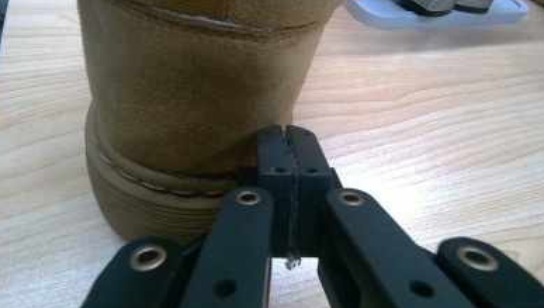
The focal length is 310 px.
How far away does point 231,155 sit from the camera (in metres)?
0.106

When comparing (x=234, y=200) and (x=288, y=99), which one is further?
(x=288, y=99)

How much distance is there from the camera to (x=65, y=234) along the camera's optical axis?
131mm

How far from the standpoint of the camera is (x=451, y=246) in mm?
62

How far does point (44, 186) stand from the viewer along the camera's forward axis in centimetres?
14.1

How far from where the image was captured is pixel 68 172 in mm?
148

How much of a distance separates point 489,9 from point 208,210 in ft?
1.315

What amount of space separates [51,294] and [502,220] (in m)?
0.240

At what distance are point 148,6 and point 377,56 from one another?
0.226 meters

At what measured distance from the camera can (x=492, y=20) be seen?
0.346m

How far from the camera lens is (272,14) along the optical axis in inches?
3.29

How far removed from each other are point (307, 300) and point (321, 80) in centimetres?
15.2

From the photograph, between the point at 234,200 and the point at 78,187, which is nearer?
the point at 234,200

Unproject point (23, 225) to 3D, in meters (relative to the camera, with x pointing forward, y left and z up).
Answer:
(0.130, 0.110, -0.032)

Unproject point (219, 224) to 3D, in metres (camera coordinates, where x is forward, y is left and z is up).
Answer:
(0.067, 0.012, -0.015)

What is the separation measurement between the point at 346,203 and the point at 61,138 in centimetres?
15.5

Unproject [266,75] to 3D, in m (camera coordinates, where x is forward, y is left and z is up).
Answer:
(0.100, 0.002, 0.026)

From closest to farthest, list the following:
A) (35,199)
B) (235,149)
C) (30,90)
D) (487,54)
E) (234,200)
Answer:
(234,200)
(235,149)
(35,199)
(30,90)
(487,54)

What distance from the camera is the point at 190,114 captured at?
0.336 feet

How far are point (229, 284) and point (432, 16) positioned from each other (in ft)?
1.088

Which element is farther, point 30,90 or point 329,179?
point 30,90

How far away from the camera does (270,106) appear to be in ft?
0.355

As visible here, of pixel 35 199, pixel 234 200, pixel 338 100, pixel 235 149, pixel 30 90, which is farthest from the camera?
pixel 338 100
